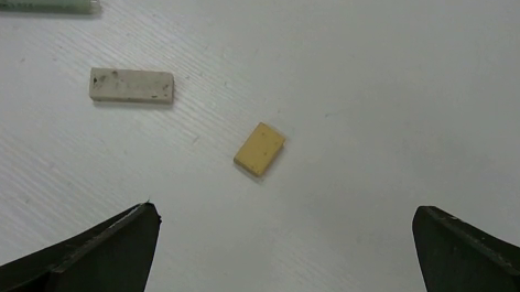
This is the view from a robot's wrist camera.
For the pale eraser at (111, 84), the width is 21 millimetres.
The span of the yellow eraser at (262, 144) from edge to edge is 22 millimetres.
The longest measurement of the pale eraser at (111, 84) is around 53 millimetres.
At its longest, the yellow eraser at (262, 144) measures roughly 34 millimetres.
